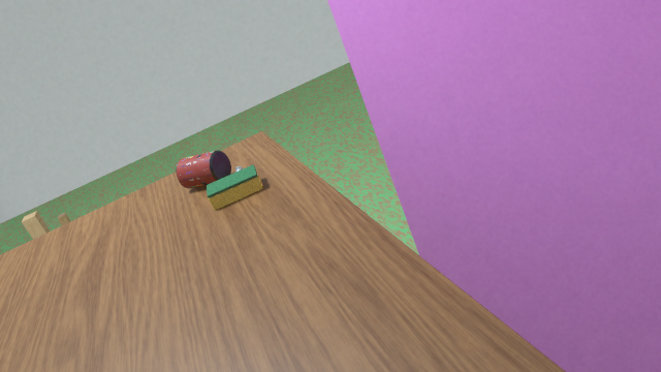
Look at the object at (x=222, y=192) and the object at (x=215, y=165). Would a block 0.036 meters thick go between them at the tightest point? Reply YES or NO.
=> YES
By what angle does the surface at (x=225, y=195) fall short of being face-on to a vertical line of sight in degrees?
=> 89 degrees
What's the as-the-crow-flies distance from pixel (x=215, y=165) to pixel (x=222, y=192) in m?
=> 0.140 meters
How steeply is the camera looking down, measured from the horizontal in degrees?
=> 22 degrees
